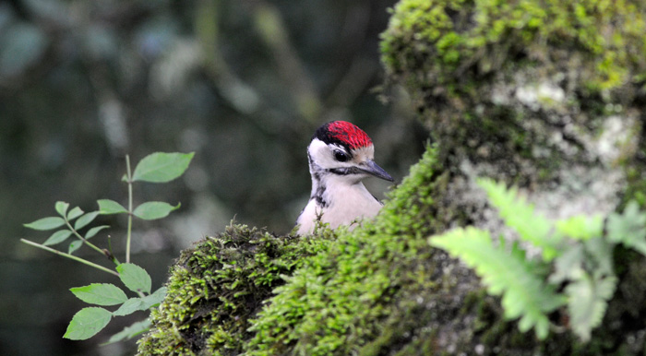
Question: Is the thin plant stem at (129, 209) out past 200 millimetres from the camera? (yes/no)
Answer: yes

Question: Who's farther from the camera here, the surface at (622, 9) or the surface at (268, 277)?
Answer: surface at (268, 277)

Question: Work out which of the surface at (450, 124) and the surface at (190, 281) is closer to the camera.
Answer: surface at (450, 124)

